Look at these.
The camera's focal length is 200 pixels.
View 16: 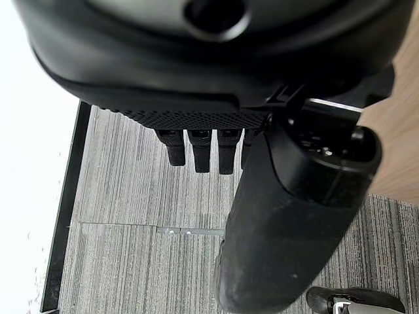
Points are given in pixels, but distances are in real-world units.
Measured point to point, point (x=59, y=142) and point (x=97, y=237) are 13 inches apart.
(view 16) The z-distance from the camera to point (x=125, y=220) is 24 inches.
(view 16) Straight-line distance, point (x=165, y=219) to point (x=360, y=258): 20 inches.
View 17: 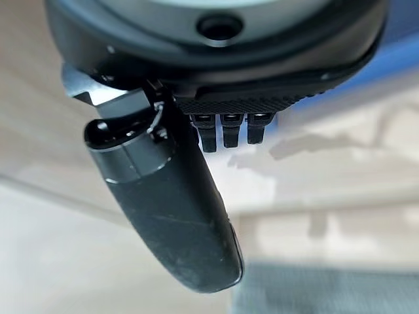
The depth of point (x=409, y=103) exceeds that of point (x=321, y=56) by 5 inches.
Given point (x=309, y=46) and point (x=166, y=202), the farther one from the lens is point (x=166, y=202).
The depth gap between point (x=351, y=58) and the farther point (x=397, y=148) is 6 inches.
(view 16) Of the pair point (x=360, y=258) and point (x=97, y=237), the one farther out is point (x=97, y=237).
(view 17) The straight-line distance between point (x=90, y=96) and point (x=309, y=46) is 2 inches.
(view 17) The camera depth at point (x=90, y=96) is 2 inches.
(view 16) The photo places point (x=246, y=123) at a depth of 3 inches.
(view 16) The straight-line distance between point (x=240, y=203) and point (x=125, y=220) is 25 inches.
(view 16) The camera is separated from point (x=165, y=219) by 23 inches.
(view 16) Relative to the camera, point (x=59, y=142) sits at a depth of 26 inches.
